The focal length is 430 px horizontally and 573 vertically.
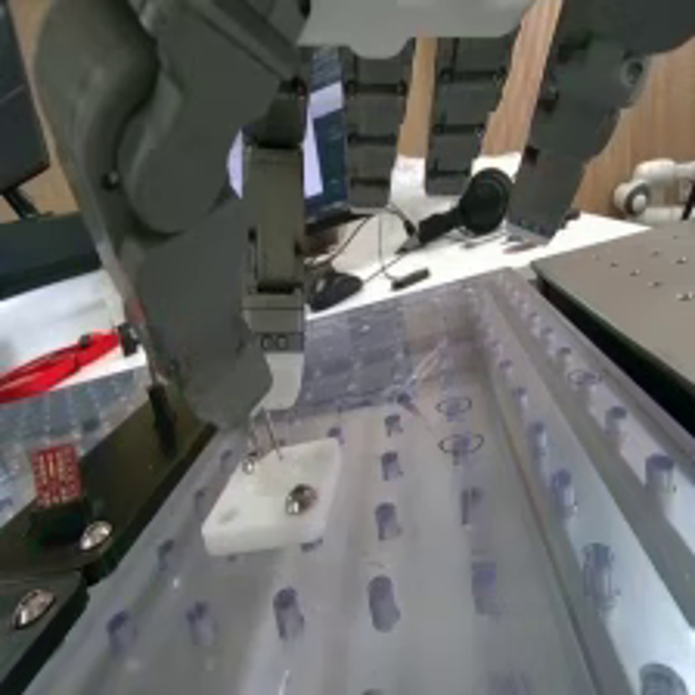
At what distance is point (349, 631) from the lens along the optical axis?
0.100 m

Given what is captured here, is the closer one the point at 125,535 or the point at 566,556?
the point at 566,556

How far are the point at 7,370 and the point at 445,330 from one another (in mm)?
1174

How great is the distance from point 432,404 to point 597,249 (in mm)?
210

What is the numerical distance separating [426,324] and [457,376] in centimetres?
8.5

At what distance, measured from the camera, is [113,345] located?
95.9cm

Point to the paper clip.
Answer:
[271, 429]

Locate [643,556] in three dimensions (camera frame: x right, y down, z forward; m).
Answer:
(0.066, 0.036, 0.096)

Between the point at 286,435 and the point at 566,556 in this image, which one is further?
the point at 286,435

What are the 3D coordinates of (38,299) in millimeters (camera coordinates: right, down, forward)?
(-841, -95, 1131)

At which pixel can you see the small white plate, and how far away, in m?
(268, 525), 0.129 m

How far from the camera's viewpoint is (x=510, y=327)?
23.0 centimetres

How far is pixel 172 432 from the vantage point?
21.3 centimetres

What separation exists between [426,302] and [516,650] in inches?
9.53

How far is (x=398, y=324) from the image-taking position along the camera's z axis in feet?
0.972

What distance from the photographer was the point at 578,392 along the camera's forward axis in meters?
0.157

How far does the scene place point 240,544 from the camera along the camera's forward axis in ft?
0.430

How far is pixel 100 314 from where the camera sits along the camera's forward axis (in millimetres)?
1298

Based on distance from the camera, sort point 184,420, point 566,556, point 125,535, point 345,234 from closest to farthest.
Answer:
point 566,556
point 125,535
point 184,420
point 345,234
